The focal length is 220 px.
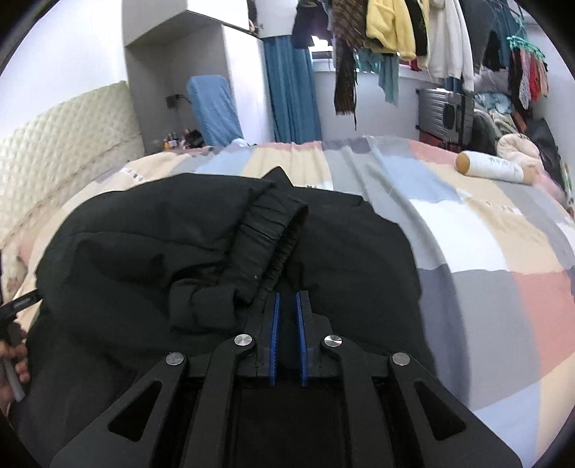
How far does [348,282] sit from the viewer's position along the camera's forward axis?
13.2 centimetres

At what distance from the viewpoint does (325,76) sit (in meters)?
1.51

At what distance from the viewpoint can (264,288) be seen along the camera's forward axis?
0.438 feet

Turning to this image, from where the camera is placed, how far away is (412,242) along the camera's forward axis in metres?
0.27

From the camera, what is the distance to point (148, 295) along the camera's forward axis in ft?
0.43

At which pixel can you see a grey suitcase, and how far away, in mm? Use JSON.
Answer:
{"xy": [446, 115], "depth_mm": 1054}

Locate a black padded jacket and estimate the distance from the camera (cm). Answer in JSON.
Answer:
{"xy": [151, 245], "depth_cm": 13.2}

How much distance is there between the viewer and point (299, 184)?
453 millimetres

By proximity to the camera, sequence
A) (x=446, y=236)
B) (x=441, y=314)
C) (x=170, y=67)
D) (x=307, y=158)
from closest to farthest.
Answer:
1. (x=441, y=314)
2. (x=446, y=236)
3. (x=307, y=158)
4. (x=170, y=67)

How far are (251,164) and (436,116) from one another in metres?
1.57

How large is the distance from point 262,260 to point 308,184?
34.1cm

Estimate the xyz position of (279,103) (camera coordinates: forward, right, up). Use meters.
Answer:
(1.649, -0.055, 1.178)

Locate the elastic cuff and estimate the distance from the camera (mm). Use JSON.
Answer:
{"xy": [276, 230], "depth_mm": 142}

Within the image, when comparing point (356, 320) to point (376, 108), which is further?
point (376, 108)

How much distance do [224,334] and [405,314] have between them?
11.4 cm

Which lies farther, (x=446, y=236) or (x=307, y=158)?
(x=307, y=158)

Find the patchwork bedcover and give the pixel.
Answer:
[484,252]

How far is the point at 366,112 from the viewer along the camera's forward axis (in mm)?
1658

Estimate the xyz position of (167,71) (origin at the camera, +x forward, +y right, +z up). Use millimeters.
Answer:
(946, -752, 1070)

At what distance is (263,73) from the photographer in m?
1.42

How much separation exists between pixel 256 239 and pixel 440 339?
0.643 feet

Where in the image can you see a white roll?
(492,167)
